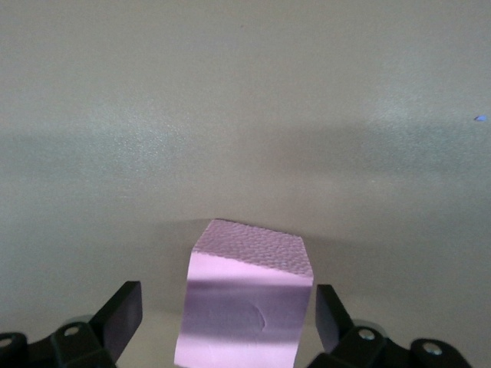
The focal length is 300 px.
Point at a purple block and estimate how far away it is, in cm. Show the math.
Location: (251, 277)
Opposite edges: (186, 291), (305, 310)
Size in the image = sqrt((305 - 186)^2 + (310 - 291)^2) = 121 px
Real size: about 5.8 cm
Distance = focal length * real size / size in the image = 300 * 5.8 / 121 = 14.4 cm
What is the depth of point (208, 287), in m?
0.143
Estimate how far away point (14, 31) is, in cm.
19.2
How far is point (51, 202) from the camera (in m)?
0.207
